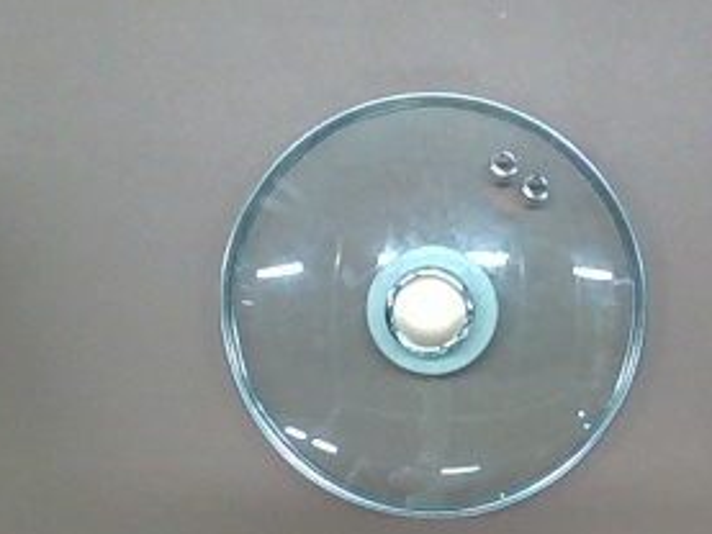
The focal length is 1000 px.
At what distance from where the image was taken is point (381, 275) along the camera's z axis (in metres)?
0.539

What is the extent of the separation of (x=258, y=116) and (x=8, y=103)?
0.140 metres

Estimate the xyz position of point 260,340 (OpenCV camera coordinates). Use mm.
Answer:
(-53, 43, 576)

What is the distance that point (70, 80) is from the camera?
58.8 centimetres

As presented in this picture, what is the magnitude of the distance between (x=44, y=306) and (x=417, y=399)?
0.218m

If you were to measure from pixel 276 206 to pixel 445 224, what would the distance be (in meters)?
0.096

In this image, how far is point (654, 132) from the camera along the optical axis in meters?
0.551

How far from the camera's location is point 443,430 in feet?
1.854

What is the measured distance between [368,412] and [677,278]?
19.1cm

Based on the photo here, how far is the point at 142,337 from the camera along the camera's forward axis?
22.99 inches

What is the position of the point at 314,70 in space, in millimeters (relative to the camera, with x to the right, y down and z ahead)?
(-21, -108, 572)

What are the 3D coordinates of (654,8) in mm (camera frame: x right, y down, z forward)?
(166, -143, 551)

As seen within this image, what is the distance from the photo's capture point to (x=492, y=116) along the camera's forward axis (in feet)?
1.840

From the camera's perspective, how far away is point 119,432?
1.922ft

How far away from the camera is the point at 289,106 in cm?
57.4

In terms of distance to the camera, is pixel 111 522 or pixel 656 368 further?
pixel 111 522

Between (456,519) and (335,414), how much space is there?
93 mm

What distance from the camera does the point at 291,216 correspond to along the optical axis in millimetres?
574

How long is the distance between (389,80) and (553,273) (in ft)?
0.464

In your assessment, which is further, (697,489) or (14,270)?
(14,270)
